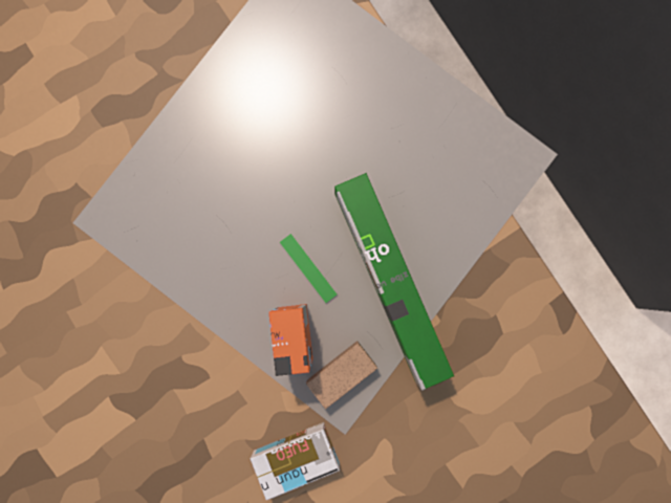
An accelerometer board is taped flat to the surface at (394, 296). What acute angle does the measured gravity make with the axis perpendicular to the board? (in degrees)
0
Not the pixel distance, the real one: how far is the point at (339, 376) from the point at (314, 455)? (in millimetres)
74
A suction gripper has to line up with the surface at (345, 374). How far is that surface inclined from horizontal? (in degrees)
0
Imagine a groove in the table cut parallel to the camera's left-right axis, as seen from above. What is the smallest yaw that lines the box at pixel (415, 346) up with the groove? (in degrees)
67
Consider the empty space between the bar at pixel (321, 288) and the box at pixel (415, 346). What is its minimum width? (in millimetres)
36
